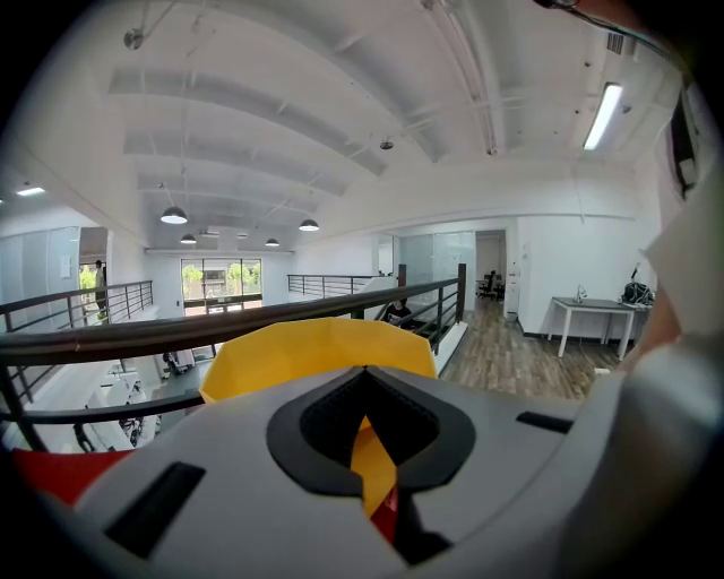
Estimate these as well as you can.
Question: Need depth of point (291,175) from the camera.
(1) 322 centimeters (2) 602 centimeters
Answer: 1

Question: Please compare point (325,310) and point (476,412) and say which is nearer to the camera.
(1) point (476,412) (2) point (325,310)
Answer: 1

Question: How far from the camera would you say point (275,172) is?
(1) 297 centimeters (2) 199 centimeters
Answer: 1

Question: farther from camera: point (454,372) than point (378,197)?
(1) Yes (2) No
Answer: 2

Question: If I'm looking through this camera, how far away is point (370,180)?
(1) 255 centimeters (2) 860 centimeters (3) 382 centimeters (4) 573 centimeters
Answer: 3

